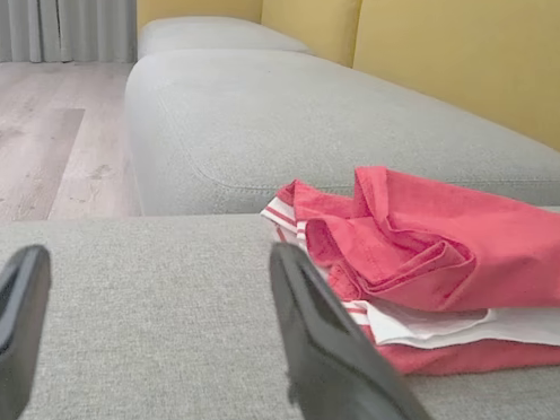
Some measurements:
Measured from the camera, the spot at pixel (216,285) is three hundred forty millimetres away.
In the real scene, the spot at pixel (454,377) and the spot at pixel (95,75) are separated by three thousand one hundred twenty-five millimetres, point to point.
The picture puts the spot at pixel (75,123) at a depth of two thousand sixty-one millimetres.
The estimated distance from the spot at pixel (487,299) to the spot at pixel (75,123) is two thousand twenty-nine millimetres.
